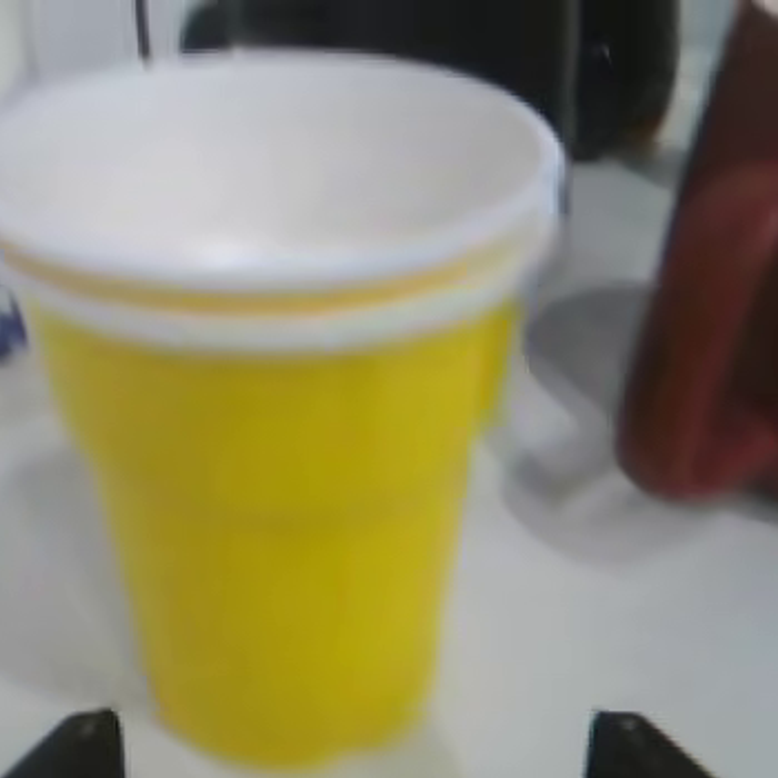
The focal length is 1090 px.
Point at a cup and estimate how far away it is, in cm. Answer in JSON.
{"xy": [227, 390], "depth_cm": 11.3}
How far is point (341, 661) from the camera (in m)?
0.15
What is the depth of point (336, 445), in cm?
12.0
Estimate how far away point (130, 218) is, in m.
0.16
